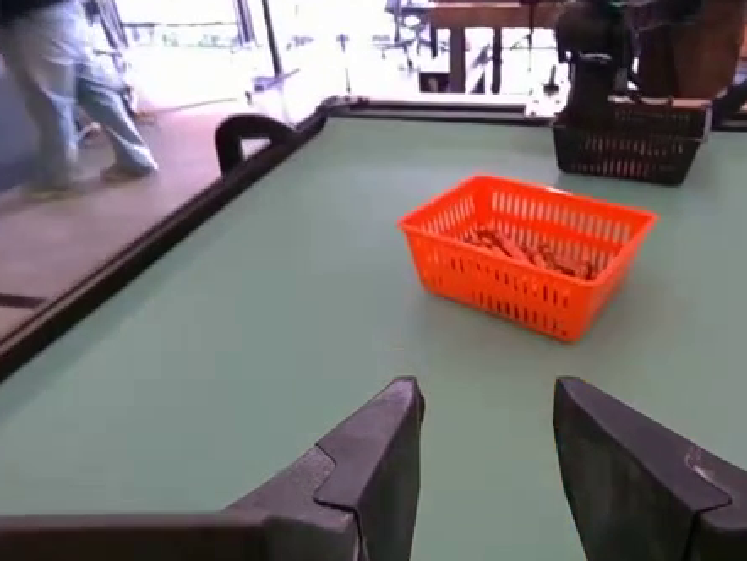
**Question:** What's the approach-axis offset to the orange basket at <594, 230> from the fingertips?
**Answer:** 31.3 cm.

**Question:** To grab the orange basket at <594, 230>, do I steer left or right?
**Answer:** Right.

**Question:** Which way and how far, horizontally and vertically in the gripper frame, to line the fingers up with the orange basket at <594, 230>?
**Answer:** 10.8 cm to the right / 3.0 cm down.

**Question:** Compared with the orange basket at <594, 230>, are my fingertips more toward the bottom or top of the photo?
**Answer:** Bottom.

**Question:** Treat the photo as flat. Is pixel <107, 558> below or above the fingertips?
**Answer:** Below.

